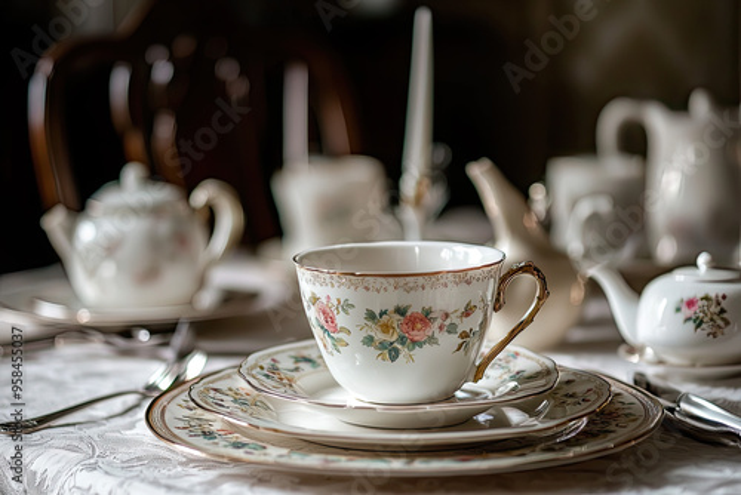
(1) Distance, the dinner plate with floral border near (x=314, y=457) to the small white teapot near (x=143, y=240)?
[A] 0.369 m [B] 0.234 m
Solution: A
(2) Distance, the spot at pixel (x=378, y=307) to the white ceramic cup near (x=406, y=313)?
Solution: 0.014 m
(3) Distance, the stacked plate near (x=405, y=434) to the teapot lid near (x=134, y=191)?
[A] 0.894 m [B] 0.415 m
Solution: B
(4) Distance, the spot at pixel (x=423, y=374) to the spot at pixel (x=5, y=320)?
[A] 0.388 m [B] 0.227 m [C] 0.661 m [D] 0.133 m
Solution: A
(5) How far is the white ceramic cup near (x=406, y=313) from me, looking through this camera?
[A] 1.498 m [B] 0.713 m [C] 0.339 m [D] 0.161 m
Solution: B
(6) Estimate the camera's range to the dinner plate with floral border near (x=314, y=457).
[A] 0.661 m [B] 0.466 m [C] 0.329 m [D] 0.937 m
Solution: A
